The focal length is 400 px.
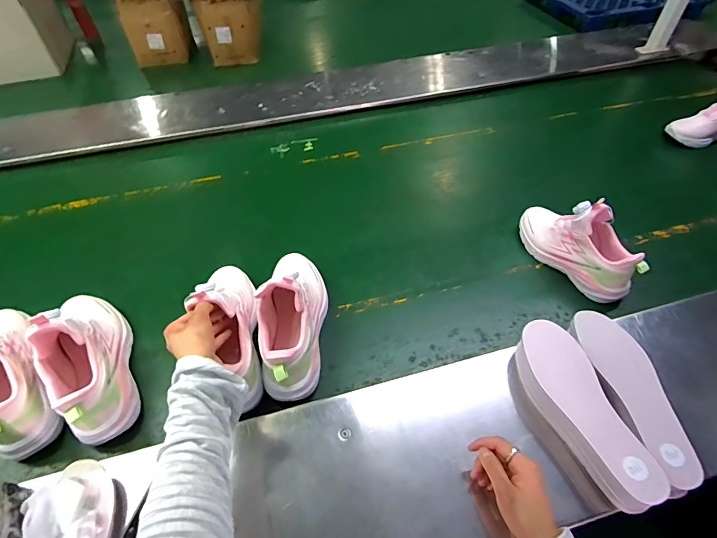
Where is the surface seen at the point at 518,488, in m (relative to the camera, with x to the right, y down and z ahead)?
(0.179, 0.245, 0.450)

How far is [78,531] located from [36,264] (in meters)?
0.609

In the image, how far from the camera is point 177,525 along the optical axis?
0.359 metres

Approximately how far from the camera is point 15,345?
1.963ft

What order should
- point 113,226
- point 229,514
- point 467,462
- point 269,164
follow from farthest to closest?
point 269,164 > point 113,226 > point 467,462 > point 229,514

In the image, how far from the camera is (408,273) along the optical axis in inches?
30.21

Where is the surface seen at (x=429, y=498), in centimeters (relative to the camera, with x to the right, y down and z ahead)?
(8.8, 28.5, 50.1)

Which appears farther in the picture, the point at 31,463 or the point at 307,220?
the point at 307,220

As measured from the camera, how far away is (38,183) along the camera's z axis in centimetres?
95.4

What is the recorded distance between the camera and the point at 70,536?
44.1cm

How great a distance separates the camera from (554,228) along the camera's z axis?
2.428 ft

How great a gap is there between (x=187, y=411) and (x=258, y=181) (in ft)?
2.107

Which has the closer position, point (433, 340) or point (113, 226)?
point (433, 340)

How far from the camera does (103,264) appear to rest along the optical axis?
0.827 metres

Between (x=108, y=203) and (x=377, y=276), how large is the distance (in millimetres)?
651

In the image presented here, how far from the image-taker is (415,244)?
0.818 m

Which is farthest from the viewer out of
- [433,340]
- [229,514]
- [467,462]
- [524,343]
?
[433,340]

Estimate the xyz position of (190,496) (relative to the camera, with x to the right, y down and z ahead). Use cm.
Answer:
(-15.9, 21.5, 38.1)

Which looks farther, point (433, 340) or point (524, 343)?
point (433, 340)

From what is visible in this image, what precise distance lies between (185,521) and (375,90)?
111.3 centimetres

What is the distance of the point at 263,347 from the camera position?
1.887ft

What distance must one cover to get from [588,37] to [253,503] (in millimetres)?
1564

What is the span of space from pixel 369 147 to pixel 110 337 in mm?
712
